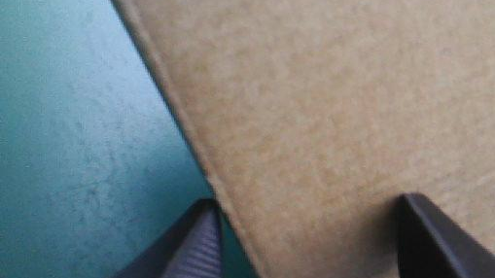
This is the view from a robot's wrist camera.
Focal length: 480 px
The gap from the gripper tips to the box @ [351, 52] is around 4.8 centimetres.
